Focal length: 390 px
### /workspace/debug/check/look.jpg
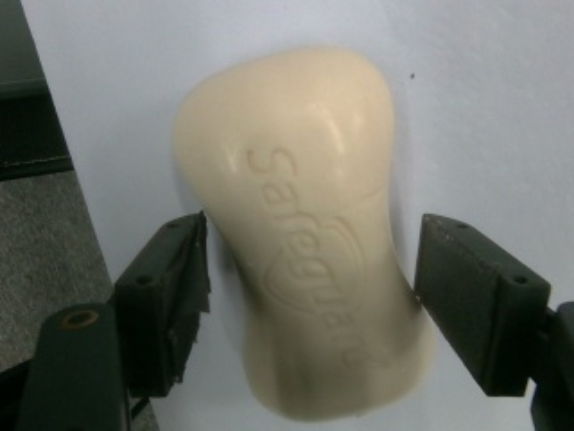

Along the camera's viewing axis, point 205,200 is 0.091 metres out.
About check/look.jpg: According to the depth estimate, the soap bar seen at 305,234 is 0.092 metres from the camera.
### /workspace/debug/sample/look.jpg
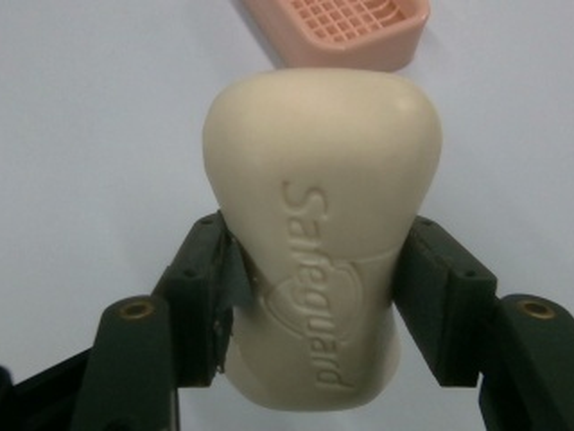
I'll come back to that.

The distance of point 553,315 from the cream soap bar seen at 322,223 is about 0.043 metres.
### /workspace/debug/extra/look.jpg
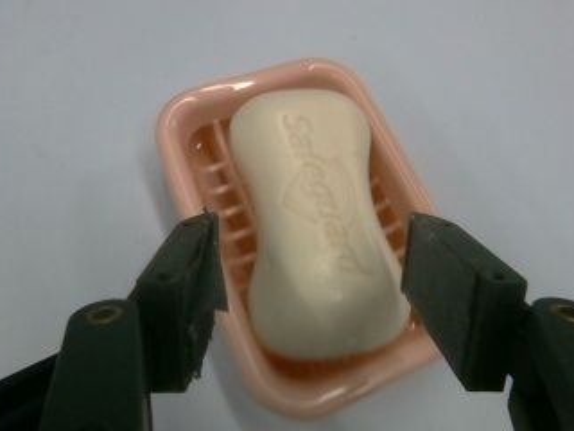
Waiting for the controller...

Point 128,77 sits 0.184 metres from the camera.
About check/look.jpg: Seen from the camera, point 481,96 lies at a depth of 0.123 metres.
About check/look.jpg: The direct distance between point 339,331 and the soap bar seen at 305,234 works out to 0.040 metres.
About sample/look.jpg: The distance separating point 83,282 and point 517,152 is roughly 0.253 metres.
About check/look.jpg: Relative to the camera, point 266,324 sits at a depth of 0.102 metres.
